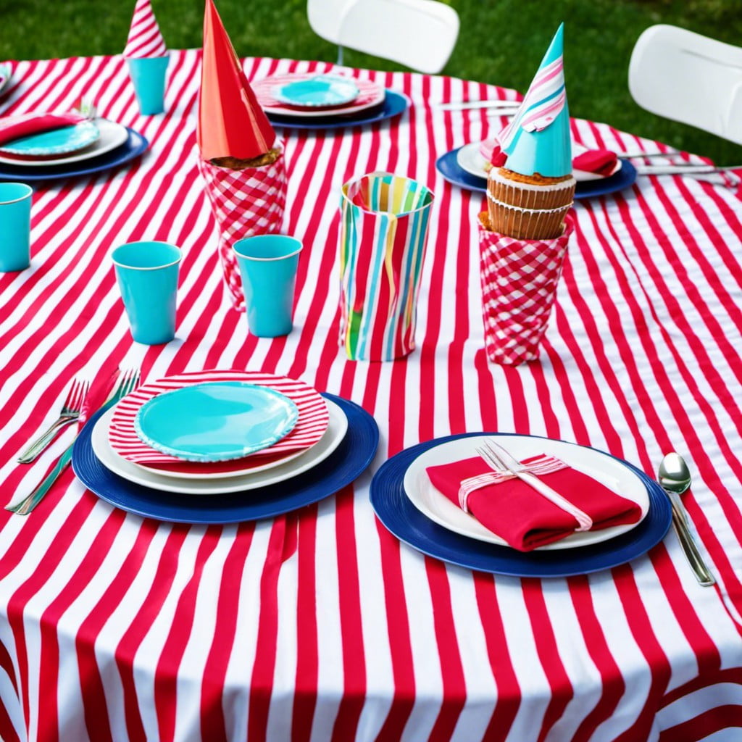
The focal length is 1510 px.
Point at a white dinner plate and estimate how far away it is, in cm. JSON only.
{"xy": [219, 482], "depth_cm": 158.3}
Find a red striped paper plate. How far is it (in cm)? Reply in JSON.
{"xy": [248, 464], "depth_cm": 159.2}
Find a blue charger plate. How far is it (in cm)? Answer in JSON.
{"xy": [235, 502], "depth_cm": 157.2}
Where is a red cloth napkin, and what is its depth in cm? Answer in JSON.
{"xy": [532, 506], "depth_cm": 150.3}
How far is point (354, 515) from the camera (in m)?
1.573
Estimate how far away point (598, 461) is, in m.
1.624
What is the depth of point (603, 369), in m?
1.884
